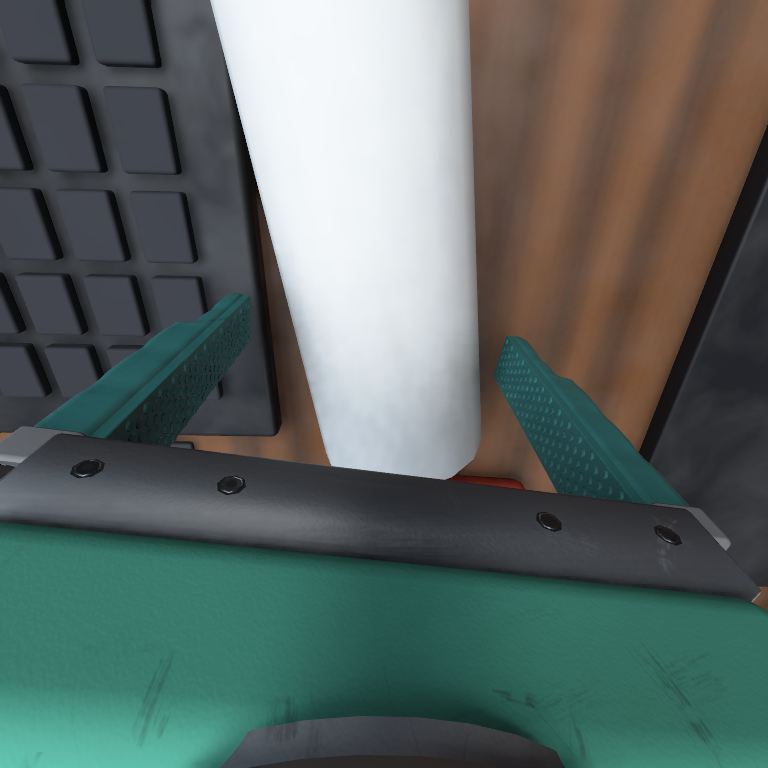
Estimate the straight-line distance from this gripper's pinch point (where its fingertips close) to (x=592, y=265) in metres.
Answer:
0.135

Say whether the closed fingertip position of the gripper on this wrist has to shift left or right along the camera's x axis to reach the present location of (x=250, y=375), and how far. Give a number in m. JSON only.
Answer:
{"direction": "left", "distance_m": 0.079}

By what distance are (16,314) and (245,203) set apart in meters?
0.145

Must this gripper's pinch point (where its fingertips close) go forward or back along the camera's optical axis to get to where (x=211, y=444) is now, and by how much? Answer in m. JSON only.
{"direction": "forward", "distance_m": 0.085}

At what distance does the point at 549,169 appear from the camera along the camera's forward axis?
21.1 cm

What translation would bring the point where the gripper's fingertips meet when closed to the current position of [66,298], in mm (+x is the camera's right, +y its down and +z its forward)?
(-166, -22, 8)

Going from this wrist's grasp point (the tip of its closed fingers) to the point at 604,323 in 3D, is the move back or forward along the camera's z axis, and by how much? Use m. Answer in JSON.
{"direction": "forward", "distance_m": 0.044}

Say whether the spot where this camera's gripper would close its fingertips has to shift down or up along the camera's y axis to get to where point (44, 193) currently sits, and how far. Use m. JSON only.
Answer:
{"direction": "up", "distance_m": 0.070}

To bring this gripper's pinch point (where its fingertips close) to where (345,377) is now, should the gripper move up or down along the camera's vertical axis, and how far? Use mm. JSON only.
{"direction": "down", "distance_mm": 21}

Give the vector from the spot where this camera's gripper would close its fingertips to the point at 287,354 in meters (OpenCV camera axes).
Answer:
(-0.059, 0.005, 0.052)

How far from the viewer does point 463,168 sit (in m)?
0.149

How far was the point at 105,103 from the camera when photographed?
181 mm

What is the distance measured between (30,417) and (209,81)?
0.231 m

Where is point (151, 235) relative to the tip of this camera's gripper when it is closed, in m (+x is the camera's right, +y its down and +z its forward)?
(-0.113, -0.050, -0.007)

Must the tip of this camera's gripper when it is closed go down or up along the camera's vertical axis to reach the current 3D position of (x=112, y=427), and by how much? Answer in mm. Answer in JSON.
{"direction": "down", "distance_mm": 34}

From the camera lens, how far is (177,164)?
0.188 m

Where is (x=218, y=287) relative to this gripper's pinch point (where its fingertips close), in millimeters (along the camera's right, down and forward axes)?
(-88, -29, 13)

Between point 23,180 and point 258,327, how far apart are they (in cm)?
12.7

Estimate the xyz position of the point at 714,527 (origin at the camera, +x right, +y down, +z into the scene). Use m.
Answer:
(0.079, 0.034, 0.096)

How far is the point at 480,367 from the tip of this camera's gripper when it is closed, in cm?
8.9
